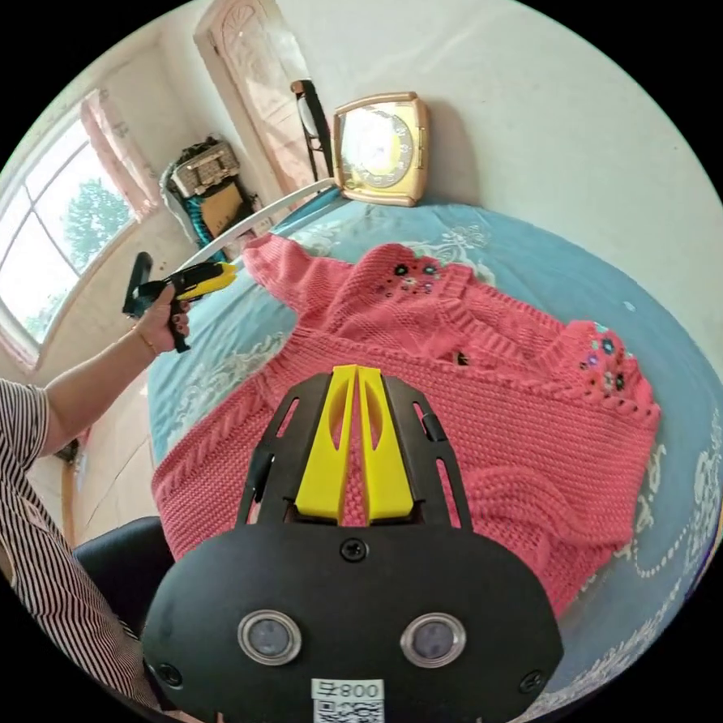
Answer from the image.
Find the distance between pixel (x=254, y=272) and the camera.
Approximately 20.7 in
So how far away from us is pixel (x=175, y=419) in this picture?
Approximately 13.2 in
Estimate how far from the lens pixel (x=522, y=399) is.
Approximately 8.1 in
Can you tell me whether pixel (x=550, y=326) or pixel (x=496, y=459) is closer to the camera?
Pixel (x=496, y=459)
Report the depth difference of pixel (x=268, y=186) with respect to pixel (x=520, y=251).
Approximately 39.7 in
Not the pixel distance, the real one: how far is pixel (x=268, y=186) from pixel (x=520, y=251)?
Approximately 72.2 in
